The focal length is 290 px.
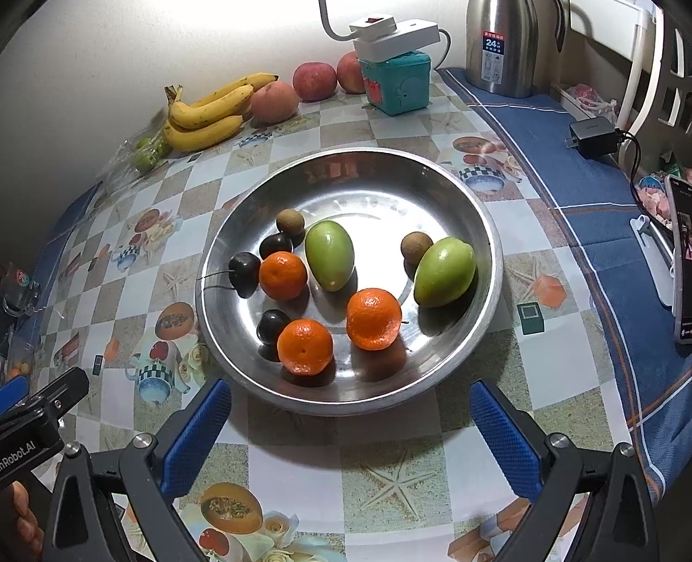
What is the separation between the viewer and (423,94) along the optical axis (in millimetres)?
327

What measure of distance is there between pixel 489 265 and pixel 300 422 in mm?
168

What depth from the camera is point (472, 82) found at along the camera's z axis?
0.385 metres

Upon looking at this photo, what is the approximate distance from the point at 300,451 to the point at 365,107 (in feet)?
1.414

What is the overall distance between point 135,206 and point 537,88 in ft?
2.451

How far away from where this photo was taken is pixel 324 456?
160 mm

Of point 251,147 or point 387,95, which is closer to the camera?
point 387,95

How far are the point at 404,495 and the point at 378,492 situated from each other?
0.054 ft

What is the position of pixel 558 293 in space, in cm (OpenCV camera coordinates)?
(17.1, 0.7, 18.4)

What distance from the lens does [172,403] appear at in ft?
0.644

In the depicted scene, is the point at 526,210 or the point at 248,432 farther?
the point at 526,210

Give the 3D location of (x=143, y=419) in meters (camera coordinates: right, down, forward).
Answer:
(-0.189, 0.124, 0.190)

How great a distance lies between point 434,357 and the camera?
0.550 feet

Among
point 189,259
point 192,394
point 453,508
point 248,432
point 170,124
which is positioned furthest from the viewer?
point 170,124

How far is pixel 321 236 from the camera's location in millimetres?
206

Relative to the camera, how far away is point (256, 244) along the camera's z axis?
257 mm

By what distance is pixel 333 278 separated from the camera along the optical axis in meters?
0.198

